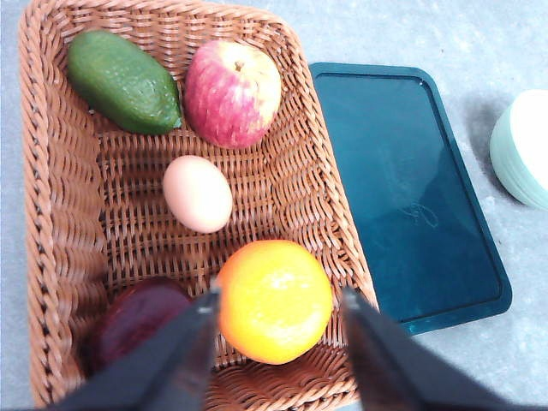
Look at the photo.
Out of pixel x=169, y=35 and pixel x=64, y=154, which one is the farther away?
Pixel x=169, y=35 is the more distant one.
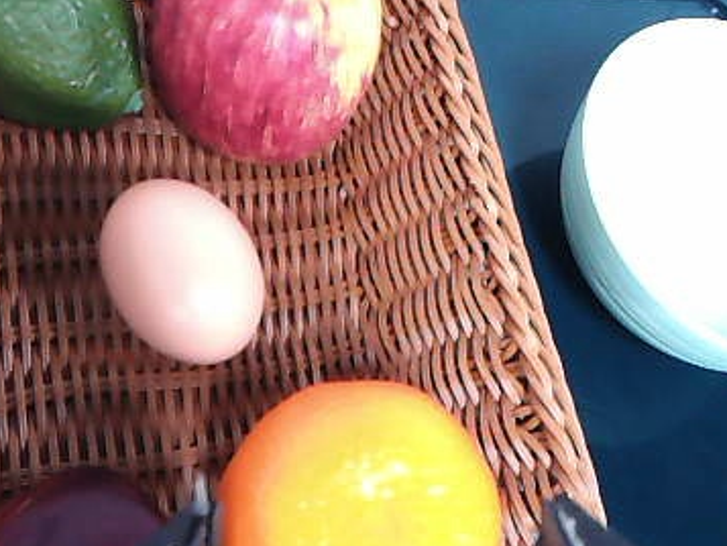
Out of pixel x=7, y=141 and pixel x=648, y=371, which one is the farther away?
Pixel x=648, y=371 is the more distant one.
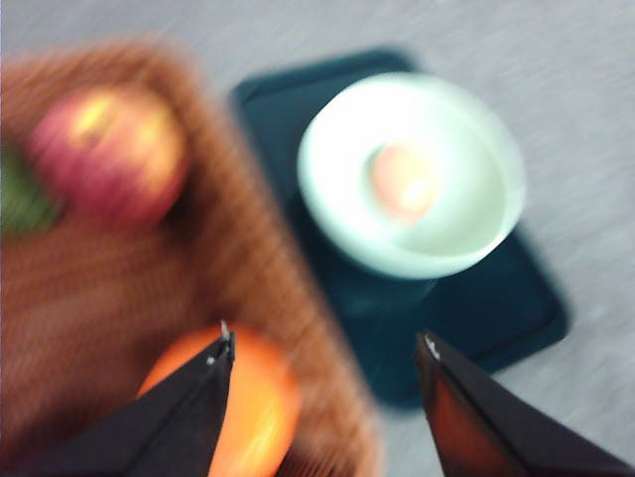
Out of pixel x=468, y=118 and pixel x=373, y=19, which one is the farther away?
Pixel x=373, y=19 is the more distant one.
